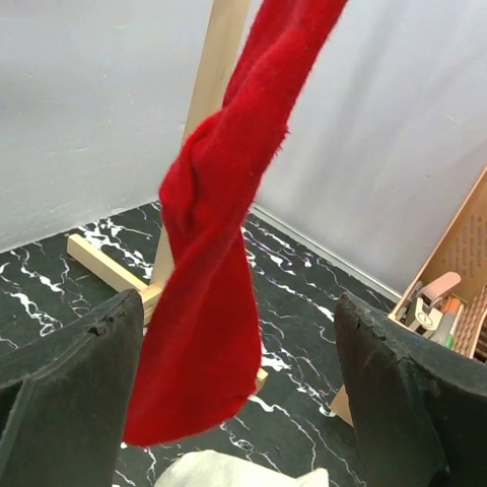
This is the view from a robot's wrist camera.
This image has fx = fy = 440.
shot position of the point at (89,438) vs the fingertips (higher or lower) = lower
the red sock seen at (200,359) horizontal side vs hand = left
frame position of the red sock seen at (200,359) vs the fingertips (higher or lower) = lower
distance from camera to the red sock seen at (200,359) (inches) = 6.6
